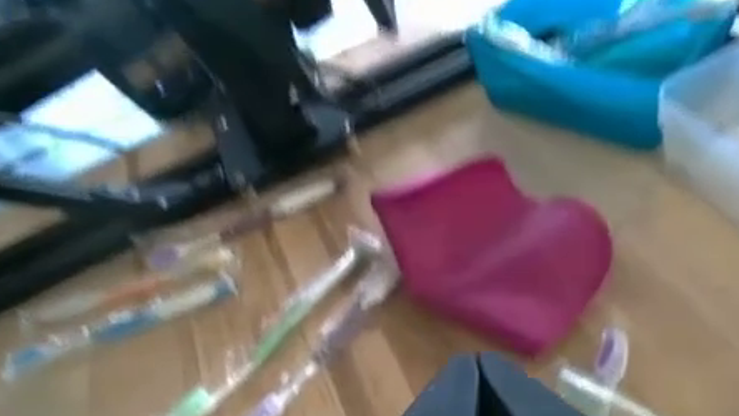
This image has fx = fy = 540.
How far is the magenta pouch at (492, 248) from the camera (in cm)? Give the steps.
Physical size ≈ 17.0 cm
Opposite edges: (380, 190), (591, 300)
Apparent size = √((591 - 380)² + (300 - 190)²) = 238 px
Distance = focal length × physical size / apparent size = 540 × 17.0 / 238 = 38.6 cm
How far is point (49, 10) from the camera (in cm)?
70.2
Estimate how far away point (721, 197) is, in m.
0.354
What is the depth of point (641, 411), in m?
0.288
